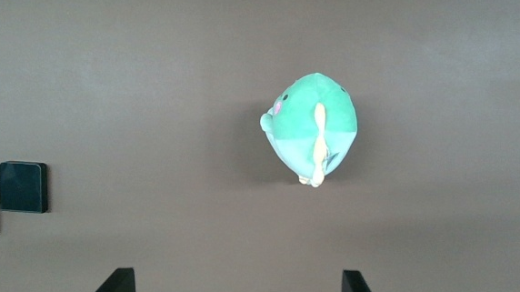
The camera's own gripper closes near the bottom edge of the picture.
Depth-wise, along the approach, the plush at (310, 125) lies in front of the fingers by 25.2 centimeters.
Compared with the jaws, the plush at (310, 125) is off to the right.
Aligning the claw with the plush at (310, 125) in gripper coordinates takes 6.6 centimeters to the right and 5.9 centimeters up.
